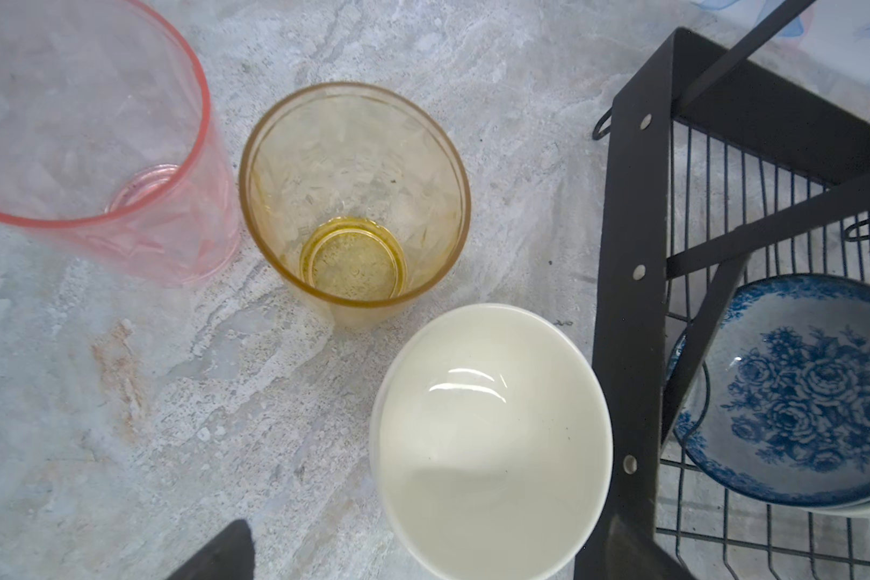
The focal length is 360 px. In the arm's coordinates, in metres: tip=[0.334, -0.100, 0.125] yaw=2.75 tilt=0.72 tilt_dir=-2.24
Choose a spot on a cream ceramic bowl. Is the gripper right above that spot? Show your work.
Cream ceramic bowl: pixel (490, 422)
Going straight down, the gripper lands at: (396, 498)
Gap right in the image ≈ 0.066 m
Gap up in the image ≈ 0.027 m
Image right, in the arm's axes = (cos(yaw), sin(yaw)) = (cos(2.75), sin(2.75)) = (-0.924, 0.382)
Image up, in the arm's axes = (-sin(yaw), cos(yaw)) = (-0.382, -0.924)
Move = gap right * image right + gap up * image up = 0.066 * (-0.924, 0.382) + 0.027 * (-0.382, -0.924) = (-0.071, 0.000) m
New position = tip + move = (0.334, -0.100) + (-0.071, 0.000) = (0.263, -0.100) m
Distance to move = sqrt((-0.071)^2 + 0.000^2) = 0.071 m
Lined up (within 0.02 m)? 0.071 >= 0.02, so no
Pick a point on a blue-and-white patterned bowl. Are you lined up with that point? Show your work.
Blue-and-white patterned bowl: pixel (824, 424)
Going straight down, the gripper lands at: (396, 498)
Gap right in the image ≈ 0.244 m
Gap up in the image ≈ 0.025 m
Image right, in the arm's axes = (cos(yaw), sin(yaw)) = (cos(2.75), sin(2.75)) = (-0.924, 0.382)
Image up, in the arm's axes = (-sin(yaw), cos(yaw)) = (-0.382, -0.924)
Move = gap right * image right + gap up * image up = 0.244 * (-0.924, 0.382) + 0.025 * (-0.382, -0.924) = (-0.235, 0.070) m
New position = tip + move = (0.334, -0.100) + (-0.235, 0.070) = (0.099, -0.030) m
Distance to move = sqrt((-0.235)^2 + 0.070^2) = 0.245 m
Lined up (within 0.02 m)? 0.245 >= 0.02, so no
